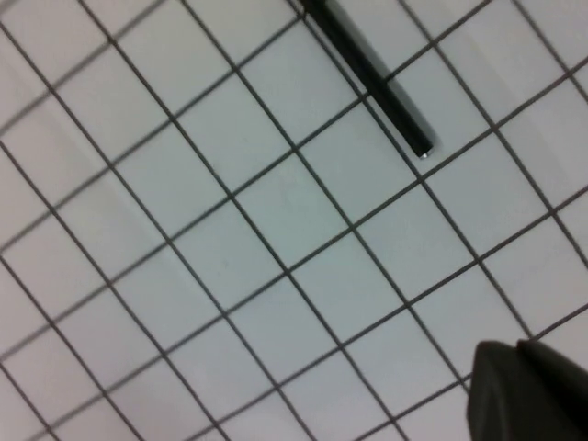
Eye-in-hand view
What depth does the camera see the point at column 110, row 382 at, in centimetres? ~37.1 cm
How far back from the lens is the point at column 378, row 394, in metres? ~0.355 m
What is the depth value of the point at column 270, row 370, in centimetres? ~35.7 cm
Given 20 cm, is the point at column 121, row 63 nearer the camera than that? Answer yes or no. No
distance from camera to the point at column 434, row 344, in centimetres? ~34.1 cm
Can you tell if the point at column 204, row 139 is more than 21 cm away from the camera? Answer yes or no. Yes
